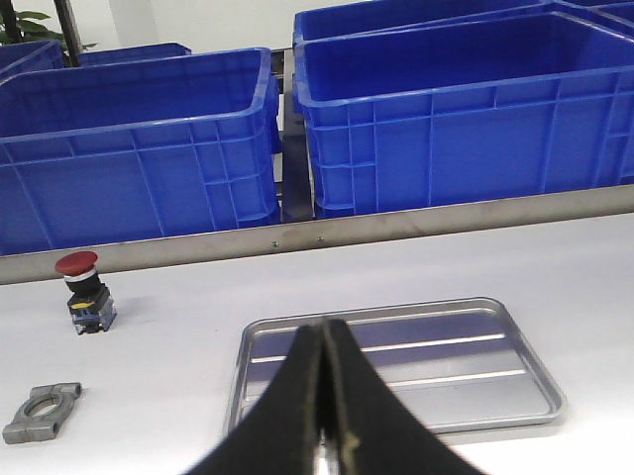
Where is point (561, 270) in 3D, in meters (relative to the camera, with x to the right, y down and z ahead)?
(0.252, 0.045, 0.502)

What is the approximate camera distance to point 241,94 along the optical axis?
32.31 inches

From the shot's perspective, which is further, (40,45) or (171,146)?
(40,45)

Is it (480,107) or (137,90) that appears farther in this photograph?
(137,90)

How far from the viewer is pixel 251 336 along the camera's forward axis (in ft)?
1.47

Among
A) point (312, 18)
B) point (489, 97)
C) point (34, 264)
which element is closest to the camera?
point (489, 97)

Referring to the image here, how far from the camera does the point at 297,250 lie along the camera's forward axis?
0.61 meters

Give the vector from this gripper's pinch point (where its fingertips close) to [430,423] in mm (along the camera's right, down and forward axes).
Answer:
(78, 105, 226)

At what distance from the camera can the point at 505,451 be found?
317 millimetres

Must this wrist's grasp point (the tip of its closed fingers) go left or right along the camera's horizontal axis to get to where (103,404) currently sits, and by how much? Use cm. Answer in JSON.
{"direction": "left", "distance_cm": 17.2}

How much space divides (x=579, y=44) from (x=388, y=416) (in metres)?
0.81

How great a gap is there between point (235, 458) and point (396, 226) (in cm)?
55.2

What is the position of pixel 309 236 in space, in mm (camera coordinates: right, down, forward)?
(-6, 12, 607)

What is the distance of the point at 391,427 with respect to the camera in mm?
72

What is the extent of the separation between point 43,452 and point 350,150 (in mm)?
403

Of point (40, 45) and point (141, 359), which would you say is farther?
point (40, 45)

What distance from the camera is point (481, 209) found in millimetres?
601

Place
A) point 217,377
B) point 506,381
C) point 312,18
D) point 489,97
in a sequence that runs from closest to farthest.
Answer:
point 506,381
point 217,377
point 489,97
point 312,18

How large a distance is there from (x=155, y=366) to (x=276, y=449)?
40.0 cm

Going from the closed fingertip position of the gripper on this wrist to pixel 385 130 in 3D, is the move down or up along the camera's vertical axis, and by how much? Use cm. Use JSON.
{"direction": "up", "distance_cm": 14.0}

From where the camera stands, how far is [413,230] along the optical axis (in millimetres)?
609

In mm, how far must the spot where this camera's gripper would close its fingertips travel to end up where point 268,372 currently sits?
305

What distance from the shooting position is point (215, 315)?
495mm

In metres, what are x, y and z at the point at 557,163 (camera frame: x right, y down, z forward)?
(0.290, -0.075, 0.587)

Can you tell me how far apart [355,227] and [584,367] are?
0.970 ft

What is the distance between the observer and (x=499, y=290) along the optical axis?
48.1 cm

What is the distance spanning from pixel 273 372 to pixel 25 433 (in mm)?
187
